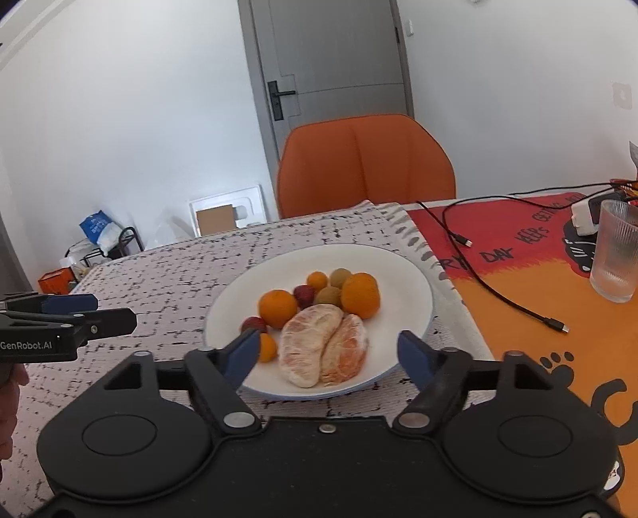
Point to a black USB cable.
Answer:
[553, 324]

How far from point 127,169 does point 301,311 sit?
6.284ft

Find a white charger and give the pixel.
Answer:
(582,212)

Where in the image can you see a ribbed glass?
(615, 250)

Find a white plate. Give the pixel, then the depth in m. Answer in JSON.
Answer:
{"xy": [403, 267], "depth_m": 0.289}

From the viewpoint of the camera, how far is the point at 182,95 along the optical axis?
4.540ft

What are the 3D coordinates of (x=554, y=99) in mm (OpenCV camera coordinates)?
(594, -429, 520)

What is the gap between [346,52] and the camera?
4.456ft

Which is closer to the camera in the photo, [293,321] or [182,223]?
[293,321]

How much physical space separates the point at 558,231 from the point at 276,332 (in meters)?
0.449

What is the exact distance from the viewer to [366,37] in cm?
131.4

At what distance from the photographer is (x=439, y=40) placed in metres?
0.981

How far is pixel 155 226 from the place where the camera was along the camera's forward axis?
5.731 feet

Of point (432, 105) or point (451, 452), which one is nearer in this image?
point (451, 452)

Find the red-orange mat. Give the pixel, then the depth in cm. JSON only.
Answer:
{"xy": [558, 278], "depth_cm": 28.3}

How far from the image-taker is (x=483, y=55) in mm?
747

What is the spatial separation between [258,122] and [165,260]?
4.264ft

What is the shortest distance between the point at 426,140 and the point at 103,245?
190.7cm

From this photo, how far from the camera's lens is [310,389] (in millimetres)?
205

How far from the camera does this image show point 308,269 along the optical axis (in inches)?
13.38

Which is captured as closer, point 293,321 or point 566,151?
point 293,321

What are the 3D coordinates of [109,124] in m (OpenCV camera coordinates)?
(-1.410, -0.895, 1.374)
